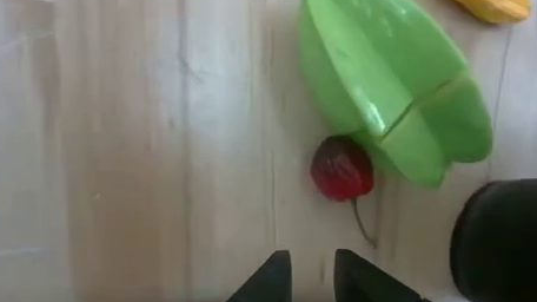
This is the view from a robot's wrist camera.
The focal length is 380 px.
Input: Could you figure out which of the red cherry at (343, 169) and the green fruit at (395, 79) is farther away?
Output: the red cherry
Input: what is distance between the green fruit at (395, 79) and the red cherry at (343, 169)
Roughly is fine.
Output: around 4 centimetres
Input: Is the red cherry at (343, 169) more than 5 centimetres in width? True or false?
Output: false
